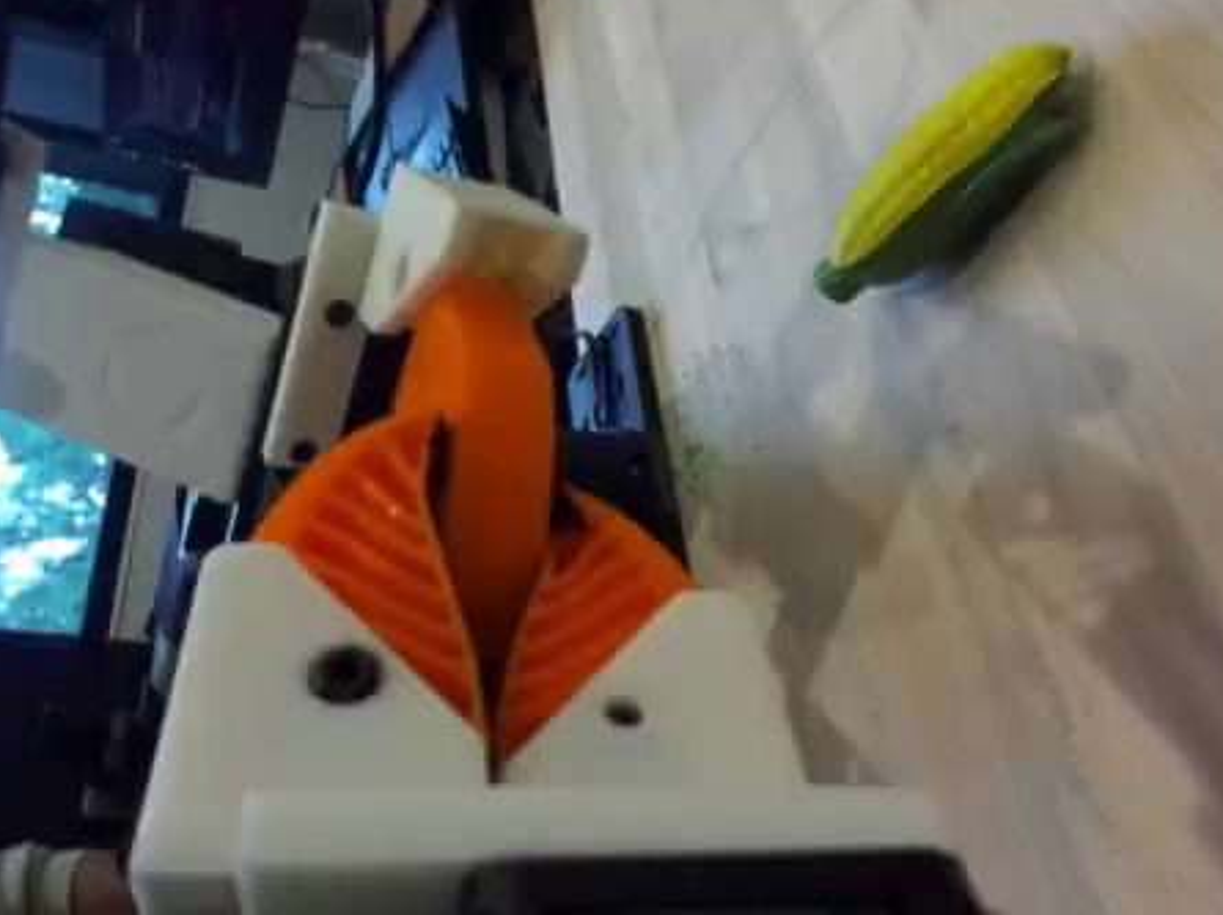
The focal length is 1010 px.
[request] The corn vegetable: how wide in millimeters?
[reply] around 39 mm
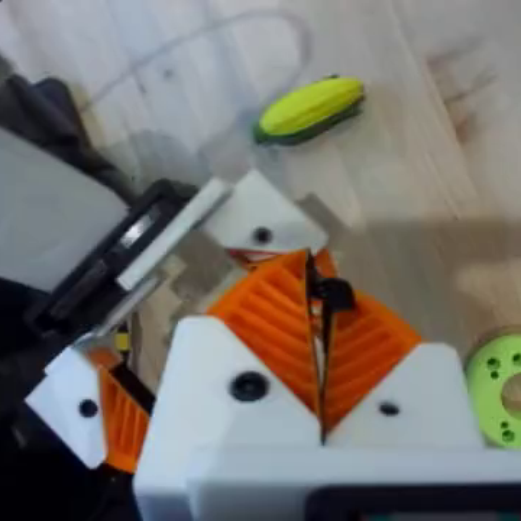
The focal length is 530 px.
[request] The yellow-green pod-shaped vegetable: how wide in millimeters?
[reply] around 39 mm
